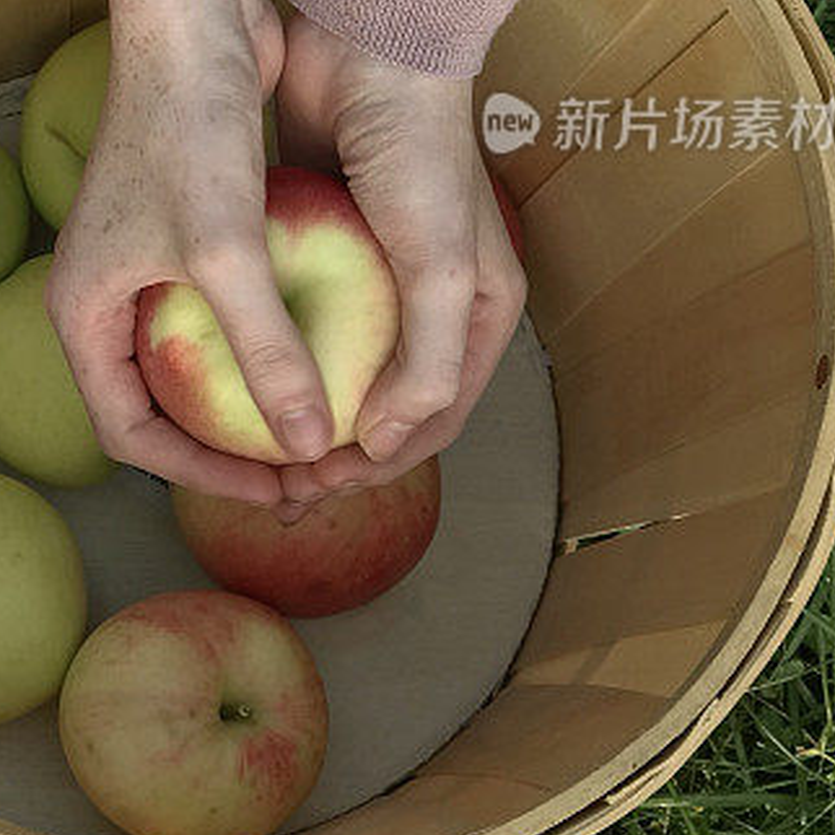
1. Give the 3D distance separating the spot at pixel column 740, row 35 and the yellow-green apple near column 315, row 299.
Approximately 14.7 centimetres
2. Can you estimate how far the spot at pixel column 457, row 646 is from the spot at pixel column 198, row 213?
Approximately 18.8 centimetres
3. camera to the yellow-green apple near column 315, row 299 distance pls
Approximately 84.8 centimetres
4. If I'm looking through this camera, how far away is the spot at pixel column 740, row 35?
Approximately 88.1 centimetres
5. distance camera the spot at pixel column 566, row 569
Approximately 93.8 centimetres
6. How far from the camera would you say the spot at pixel column 198, row 213 is?
Approximately 83.0 centimetres
